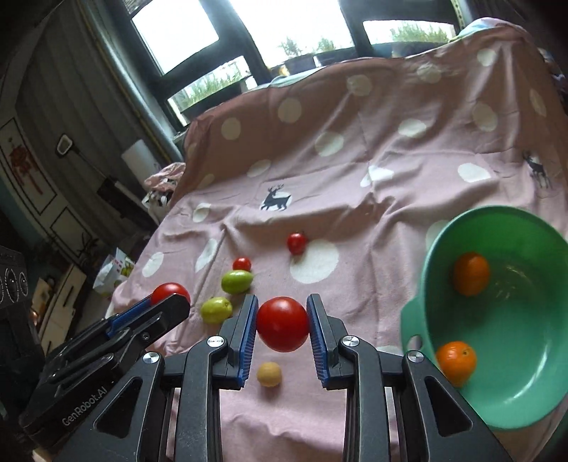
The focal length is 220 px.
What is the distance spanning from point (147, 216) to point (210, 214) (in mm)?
1073

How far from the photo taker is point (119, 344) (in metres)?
0.077

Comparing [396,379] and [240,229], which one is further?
[240,229]

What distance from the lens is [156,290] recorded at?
13.1cm

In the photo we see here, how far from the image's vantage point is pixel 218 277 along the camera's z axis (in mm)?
322

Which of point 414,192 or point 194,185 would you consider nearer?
point 414,192

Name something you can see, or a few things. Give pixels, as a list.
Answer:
- green bowl [497,397]

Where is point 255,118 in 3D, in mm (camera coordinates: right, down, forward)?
(-76, -347, 533)

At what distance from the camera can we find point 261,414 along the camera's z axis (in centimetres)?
15.7

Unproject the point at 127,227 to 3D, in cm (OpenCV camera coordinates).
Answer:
(-142.5, -15.4, 163.7)

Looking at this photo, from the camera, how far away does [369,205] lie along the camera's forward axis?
10.81 inches

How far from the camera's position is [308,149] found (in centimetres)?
46.2

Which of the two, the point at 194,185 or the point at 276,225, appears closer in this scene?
the point at 276,225

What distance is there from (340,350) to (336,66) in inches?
24.37

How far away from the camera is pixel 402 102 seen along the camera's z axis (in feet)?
1.238

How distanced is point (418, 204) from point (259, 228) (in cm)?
23.6

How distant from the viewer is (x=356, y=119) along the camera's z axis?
423 mm

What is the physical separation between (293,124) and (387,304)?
0.488 m
